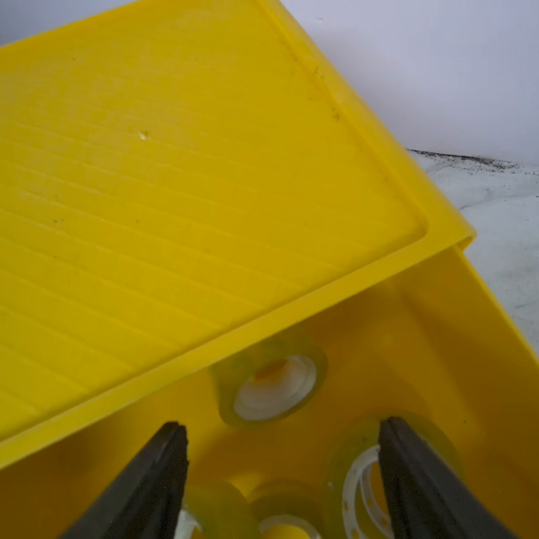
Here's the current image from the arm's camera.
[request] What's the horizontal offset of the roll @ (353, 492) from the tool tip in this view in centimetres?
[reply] 2.4 to the right
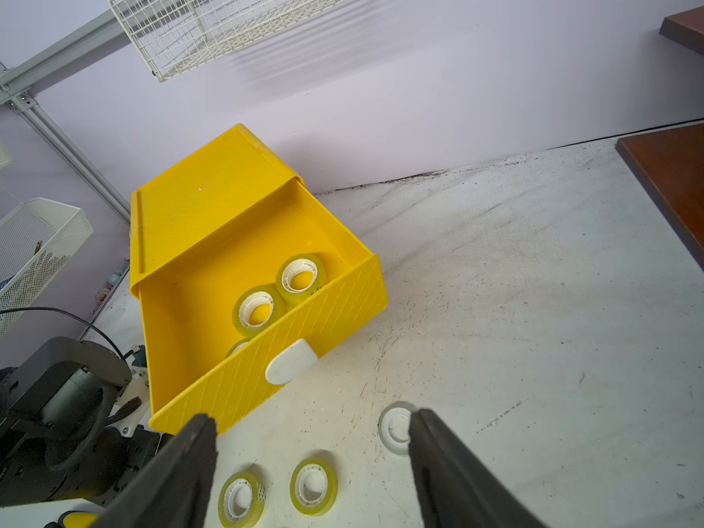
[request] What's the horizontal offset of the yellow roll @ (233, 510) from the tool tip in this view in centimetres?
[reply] 8.5 to the left
